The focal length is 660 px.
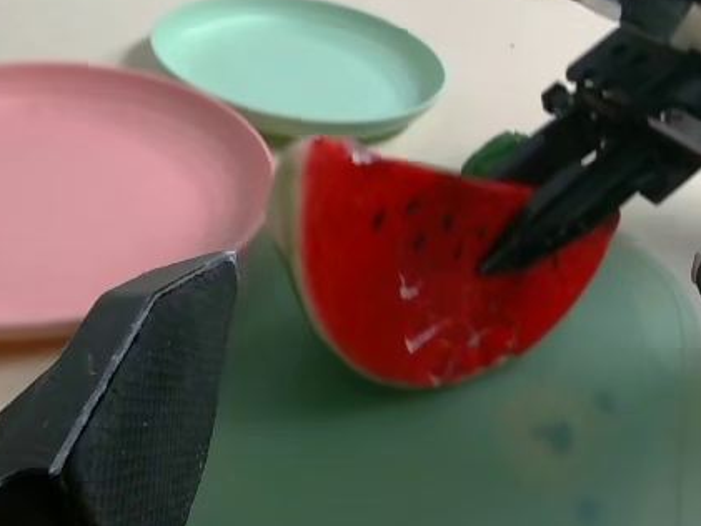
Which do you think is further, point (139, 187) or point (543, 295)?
point (139, 187)

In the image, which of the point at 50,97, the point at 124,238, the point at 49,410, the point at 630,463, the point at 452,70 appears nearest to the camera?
the point at 49,410

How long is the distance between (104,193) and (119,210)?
0.015 meters

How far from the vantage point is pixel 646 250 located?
0.342 m

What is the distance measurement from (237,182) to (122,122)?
82mm

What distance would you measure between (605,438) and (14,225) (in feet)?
0.846

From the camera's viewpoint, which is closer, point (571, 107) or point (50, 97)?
point (571, 107)

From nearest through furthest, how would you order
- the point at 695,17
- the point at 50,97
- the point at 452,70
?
the point at 695,17, the point at 50,97, the point at 452,70

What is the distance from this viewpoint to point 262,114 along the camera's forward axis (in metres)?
0.362

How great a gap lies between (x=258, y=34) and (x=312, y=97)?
0.097 metres

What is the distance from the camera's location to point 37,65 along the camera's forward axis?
357 mm

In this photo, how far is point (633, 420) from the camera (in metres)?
0.252

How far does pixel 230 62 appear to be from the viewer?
0.440 metres

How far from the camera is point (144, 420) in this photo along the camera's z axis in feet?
0.240

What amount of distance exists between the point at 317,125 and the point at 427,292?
0.168 m

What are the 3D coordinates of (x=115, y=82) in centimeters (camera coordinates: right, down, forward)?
(-12.8, -10.0, 36.5)

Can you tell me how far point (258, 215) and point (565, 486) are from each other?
6.61 inches

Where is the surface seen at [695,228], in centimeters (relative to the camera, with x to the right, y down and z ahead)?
(20.2, -2.0, 36.9)

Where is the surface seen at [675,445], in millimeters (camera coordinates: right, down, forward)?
(125, 70, 247)

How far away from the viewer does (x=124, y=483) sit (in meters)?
0.069

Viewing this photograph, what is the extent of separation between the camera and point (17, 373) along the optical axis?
238mm

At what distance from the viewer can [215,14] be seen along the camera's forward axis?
0.471 meters

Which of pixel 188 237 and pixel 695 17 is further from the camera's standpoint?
pixel 188 237
